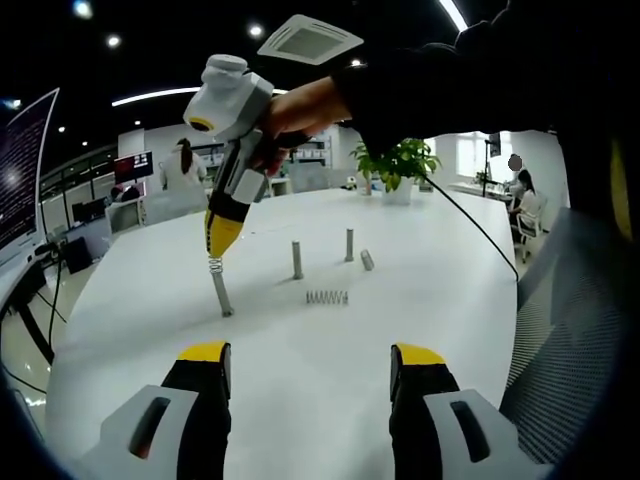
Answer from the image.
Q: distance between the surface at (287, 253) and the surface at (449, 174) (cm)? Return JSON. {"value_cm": 534.7}
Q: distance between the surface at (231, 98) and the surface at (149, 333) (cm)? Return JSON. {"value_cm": 27.6}
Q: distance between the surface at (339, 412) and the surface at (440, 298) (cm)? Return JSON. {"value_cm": 20.1}
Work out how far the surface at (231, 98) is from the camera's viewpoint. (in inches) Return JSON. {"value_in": 5.3}
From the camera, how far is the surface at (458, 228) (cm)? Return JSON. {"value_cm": 53.3}
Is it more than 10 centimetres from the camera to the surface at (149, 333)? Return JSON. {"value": true}
